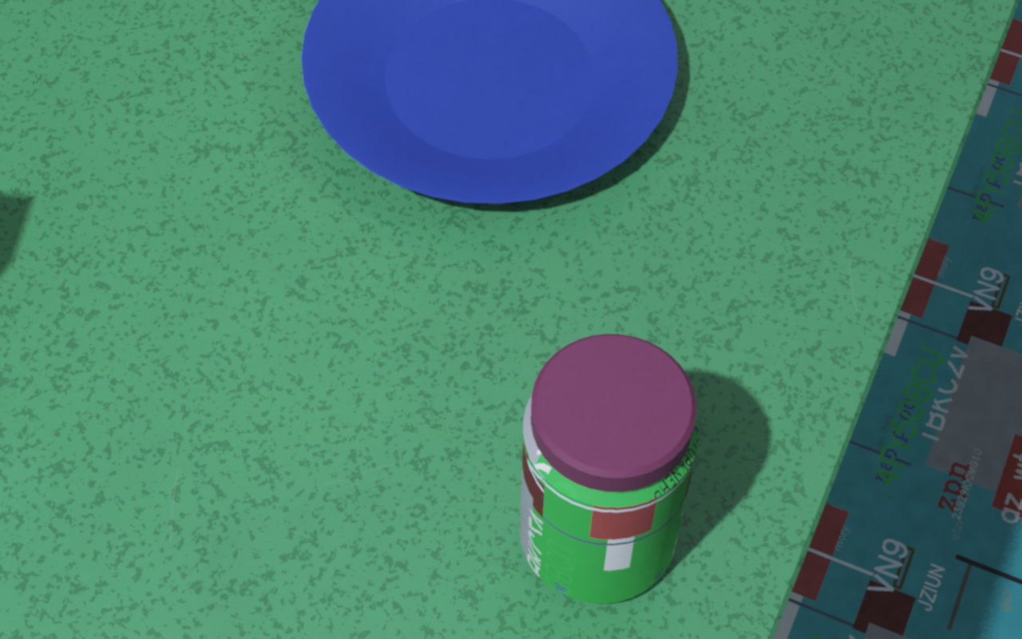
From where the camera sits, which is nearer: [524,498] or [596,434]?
[596,434]

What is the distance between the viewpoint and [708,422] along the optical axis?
0.730 meters

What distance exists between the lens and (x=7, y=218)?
785mm

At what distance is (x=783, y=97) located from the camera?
829 mm

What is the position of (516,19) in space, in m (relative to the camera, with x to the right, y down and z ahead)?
(0.003, -0.151, 0.849)

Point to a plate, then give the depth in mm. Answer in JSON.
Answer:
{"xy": [489, 89], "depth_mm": 824}

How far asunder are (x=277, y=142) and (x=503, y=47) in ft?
0.403

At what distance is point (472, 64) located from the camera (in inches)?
32.79

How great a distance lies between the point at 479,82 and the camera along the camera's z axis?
827mm

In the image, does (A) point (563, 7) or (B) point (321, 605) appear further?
(A) point (563, 7)

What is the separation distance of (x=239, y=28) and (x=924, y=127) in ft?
1.128

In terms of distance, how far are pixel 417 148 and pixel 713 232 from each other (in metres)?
0.145

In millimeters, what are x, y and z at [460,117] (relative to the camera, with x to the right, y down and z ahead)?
(-25, -97, 815)

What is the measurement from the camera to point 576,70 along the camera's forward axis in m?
0.831

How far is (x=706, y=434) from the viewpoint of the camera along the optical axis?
0.727 m

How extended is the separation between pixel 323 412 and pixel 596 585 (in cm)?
14.8

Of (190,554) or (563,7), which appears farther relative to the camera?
(563,7)

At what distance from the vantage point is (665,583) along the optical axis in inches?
27.17
